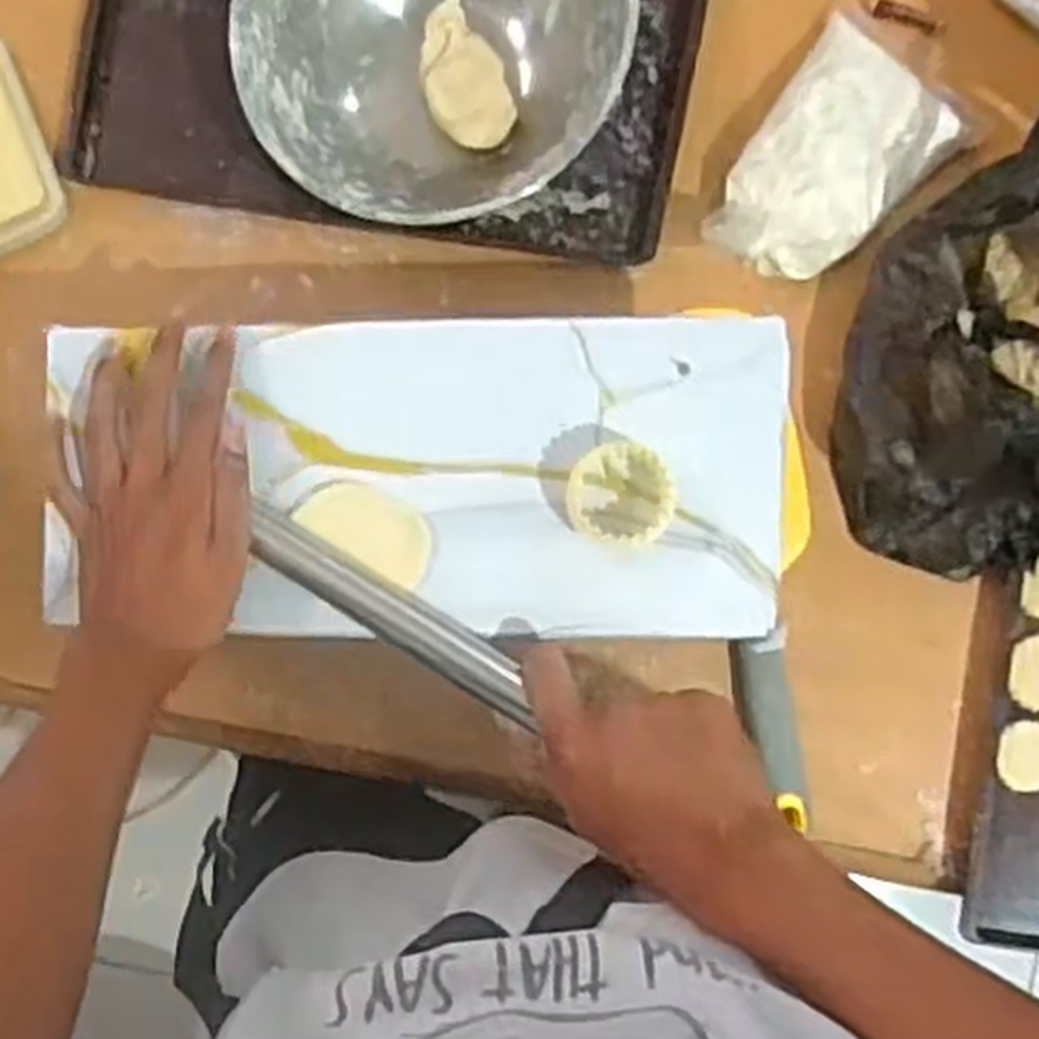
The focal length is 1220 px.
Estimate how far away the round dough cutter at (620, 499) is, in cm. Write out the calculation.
Opposite edges: (563, 493), (677, 493)
Actual span across the line of sight ≈ 5.6 cm
Span in the image = 677 − 563 = 114 px
Depth = focal length × actual span ÷ span in the image = 1220 × 5.6 ÷ 114 = 59.9 cm
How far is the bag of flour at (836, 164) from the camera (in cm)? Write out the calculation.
Opposite edges: (909, 64), (759, 276)
Actual span across the line of sight ≈ 14.7 cm
Span in the image = √((909 − 759)² + (276 − 64)²) = 260 px
Depth = focal length × actual span ÷ span in the image = 1220 × 14.7 ÷ 260 = 69.0 cm
